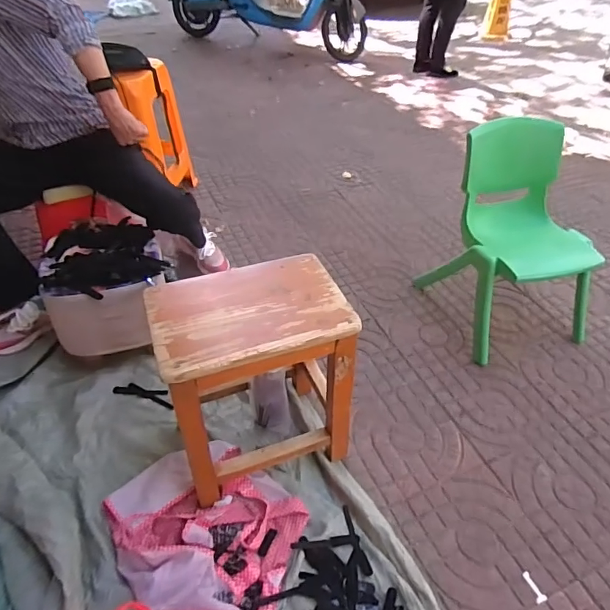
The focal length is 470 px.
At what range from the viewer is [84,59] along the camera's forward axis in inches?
40.65

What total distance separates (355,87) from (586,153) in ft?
4.04

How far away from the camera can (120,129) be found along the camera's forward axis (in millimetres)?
1118

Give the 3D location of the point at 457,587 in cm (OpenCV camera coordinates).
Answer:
(26.1, 48.3, 80.0)

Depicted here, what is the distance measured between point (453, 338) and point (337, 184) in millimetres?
848

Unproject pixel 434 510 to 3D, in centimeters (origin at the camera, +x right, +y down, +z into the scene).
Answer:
(24.8, 39.3, 89.2)

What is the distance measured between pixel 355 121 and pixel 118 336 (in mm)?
1671

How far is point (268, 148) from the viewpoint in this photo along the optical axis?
2.00 m

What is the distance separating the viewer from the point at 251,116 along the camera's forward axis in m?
2.31

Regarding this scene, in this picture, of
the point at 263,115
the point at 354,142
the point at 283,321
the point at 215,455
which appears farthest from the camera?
the point at 263,115

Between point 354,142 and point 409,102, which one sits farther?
point 409,102

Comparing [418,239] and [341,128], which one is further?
[341,128]

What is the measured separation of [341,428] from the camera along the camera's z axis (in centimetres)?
88.1

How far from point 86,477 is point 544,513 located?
2.892 ft

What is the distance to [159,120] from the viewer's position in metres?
1.48

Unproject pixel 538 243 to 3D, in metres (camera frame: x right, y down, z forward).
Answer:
(0.563, -0.148, 1.124)

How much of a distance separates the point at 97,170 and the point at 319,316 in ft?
2.64

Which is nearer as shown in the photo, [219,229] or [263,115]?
[219,229]

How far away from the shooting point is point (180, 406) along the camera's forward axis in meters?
0.71

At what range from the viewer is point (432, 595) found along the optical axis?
0.77 metres

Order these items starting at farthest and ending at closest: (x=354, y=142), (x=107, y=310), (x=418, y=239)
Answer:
(x=354, y=142) → (x=418, y=239) → (x=107, y=310)

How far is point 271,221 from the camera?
161.1 cm

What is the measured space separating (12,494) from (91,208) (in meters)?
0.73
